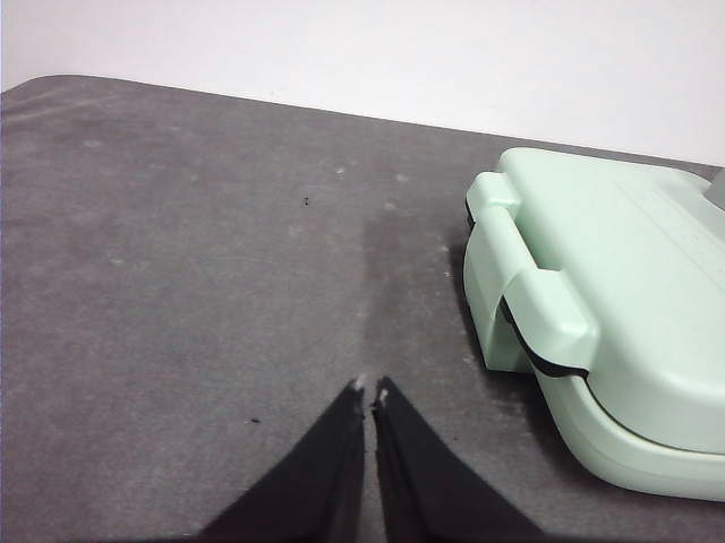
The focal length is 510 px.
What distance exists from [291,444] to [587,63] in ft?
2.103

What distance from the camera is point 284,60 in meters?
0.654

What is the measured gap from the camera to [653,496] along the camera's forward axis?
250mm

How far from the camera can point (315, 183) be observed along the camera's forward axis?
48.9cm

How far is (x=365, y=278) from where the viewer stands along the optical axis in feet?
1.206

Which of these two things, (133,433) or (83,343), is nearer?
(133,433)

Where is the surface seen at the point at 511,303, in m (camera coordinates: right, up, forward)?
(0.069, -0.016, 0.255)

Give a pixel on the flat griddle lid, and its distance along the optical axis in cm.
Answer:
(612, 294), 23.2 cm

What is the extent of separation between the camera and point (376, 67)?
66.5cm

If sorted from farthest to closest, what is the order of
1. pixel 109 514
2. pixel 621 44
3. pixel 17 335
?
pixel 621 44
pixel 17 335
pixel 109 514

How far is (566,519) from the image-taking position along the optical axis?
0.232 meters

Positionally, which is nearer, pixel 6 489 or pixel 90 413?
pixel 6 489

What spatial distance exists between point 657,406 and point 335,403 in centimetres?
14.8

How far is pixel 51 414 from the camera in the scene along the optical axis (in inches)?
9.35

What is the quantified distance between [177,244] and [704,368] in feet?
1.048

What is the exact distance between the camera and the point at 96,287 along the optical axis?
315 millimetres

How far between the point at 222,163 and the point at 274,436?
12.70 inches

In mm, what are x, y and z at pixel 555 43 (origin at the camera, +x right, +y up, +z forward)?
(235, 292, 659)
